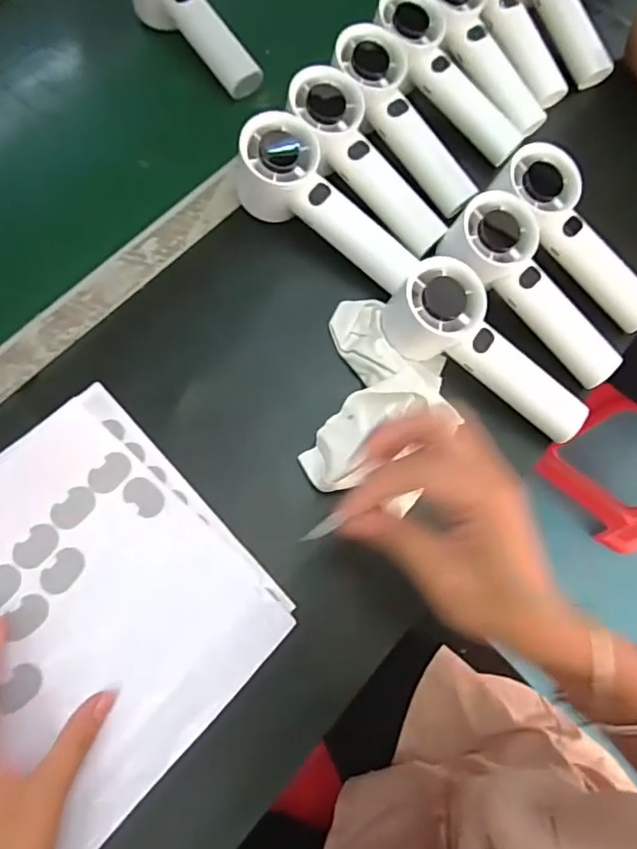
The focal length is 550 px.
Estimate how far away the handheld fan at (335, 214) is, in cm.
41.1
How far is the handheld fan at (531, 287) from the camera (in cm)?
40.6
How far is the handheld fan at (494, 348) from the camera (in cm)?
39.1
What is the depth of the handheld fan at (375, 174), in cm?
42.7
